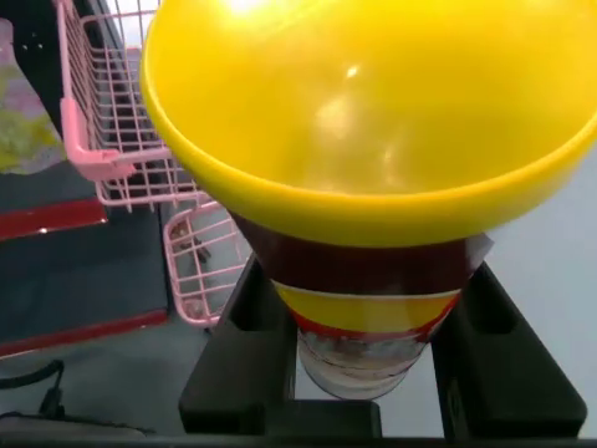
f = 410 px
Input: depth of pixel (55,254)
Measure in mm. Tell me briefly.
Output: Pixel (55,254) sits 951 millimetres from the camera.
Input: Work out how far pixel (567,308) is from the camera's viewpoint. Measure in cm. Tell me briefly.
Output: The estimated depth of pixel (567,308) from the camera is 110.6 centimetres.
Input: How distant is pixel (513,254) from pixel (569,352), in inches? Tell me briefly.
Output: From pixel (569,352) to pixel (513,254) it is 11.5 inches.
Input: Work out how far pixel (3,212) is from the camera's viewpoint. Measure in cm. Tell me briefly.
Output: Seen from the camera, pixel (3,212) lies at a depth of 57.7 centimetres.
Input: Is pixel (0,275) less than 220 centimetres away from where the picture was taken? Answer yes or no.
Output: yes
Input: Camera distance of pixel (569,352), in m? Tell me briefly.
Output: The distance from the camera to pixel (569,352) is 1.046 metres.
